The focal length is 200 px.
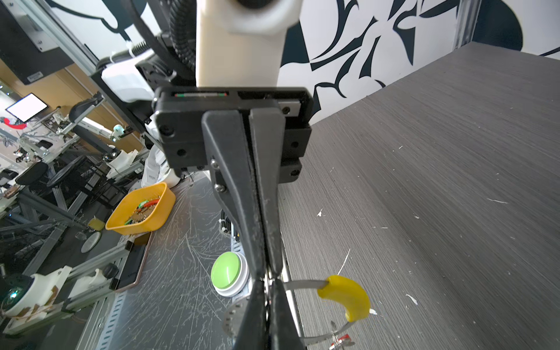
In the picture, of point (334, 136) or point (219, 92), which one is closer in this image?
point (219, 92)

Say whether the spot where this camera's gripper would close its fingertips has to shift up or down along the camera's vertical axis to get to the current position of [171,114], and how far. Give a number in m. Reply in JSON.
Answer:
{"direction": "up", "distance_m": 0.081}

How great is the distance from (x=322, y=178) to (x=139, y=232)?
24.23 inches

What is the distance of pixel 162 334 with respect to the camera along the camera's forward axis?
1.396 ft

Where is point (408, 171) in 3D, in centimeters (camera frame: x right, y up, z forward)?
(30.4, 1.0, 42.1)

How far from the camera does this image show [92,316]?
543 mm

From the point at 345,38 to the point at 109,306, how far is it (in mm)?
988

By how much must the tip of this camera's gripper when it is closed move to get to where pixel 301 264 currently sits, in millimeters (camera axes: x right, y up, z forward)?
(70, -116, 301)

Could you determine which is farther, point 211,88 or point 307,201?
point 307,201

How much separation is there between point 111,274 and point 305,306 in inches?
23.86

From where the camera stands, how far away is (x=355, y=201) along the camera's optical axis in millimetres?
432

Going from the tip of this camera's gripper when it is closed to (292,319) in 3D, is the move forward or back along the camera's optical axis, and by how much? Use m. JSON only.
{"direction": "back", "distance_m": 0.029}

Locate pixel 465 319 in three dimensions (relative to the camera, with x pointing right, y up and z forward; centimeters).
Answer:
(26.4, -17.7, 26.1)

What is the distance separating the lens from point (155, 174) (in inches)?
31.37

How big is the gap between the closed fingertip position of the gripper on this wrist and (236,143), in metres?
0.07

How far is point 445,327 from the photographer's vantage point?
10.37 inches

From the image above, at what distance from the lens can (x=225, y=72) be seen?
115mm

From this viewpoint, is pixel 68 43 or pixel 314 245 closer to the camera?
pixel 314 245

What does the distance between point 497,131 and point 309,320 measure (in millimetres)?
505

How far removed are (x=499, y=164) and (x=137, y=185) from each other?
3.573ft

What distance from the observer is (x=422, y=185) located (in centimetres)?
39.2

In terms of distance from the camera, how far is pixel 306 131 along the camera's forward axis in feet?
0.47

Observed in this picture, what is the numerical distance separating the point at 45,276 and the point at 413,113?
3.992 ft

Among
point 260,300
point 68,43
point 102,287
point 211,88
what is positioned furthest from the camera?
point 102,287

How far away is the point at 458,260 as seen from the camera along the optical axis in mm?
300

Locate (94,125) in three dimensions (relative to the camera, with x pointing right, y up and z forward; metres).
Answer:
(-0.840, 0.234, 0.960)

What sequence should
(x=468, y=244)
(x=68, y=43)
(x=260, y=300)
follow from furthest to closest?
(x=68, y=43), (x=468, y=244), (x=260, y=300)
